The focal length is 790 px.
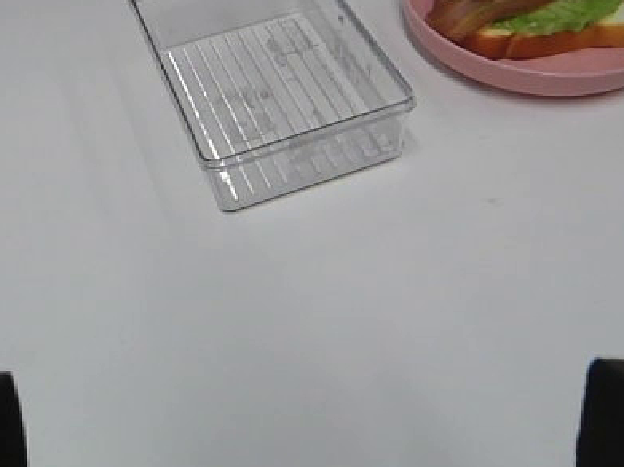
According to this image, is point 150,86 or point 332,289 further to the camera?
point 150,86

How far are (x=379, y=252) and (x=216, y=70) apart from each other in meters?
0.201

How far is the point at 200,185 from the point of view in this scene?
0.492 m

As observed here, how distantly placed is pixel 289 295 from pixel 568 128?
218 millimetres

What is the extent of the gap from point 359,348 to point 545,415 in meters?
0.095

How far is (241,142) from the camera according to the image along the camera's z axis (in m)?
0.515

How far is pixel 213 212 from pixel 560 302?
8.10 inches

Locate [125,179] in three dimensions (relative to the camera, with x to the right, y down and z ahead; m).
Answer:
(-0.119, -0.035, 0.499)

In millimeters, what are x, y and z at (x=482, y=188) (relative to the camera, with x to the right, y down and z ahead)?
(104, -27, 480)

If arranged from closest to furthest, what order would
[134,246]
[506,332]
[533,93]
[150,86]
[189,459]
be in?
[189,459]
[506,332]
[134,246]
[533,93]
[150,86]

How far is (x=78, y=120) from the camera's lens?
0.535 meters

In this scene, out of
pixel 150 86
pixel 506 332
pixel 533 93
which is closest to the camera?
pixel 506 332

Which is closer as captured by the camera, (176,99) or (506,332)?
(506,332)

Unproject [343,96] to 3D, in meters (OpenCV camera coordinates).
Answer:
(0.022, -0.094, 0.539)

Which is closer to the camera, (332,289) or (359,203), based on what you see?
(332,289)

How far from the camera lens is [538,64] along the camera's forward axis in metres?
0.545

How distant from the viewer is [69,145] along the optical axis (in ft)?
1.705

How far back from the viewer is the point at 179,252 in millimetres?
459

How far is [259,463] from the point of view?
1.232 feet

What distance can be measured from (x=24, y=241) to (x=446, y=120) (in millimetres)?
277

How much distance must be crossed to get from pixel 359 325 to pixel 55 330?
16.5 centimetres

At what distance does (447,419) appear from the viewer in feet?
1.265

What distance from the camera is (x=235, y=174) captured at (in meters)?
0.459
